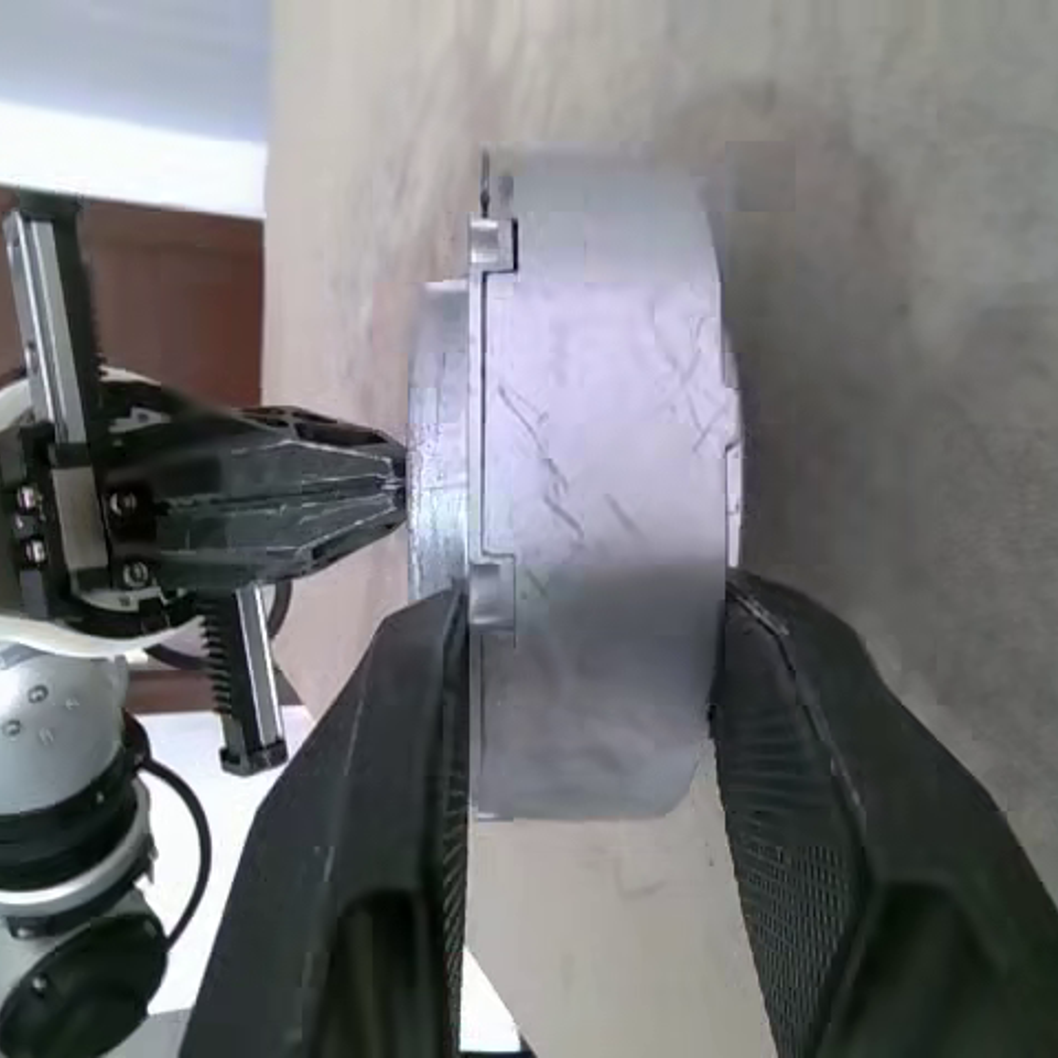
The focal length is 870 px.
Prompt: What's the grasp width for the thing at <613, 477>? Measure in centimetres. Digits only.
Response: 3.7

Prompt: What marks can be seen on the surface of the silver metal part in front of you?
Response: Dark scratches and scuffs

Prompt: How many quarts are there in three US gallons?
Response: There are 12 quarts in three US gallons.

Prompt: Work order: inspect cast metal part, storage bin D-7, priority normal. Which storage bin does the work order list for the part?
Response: Bin D-7

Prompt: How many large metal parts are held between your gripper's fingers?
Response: There is one large metal part between the fingers.

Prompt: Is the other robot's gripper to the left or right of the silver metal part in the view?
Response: Left

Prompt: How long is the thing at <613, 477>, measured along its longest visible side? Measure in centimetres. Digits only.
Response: 7.9

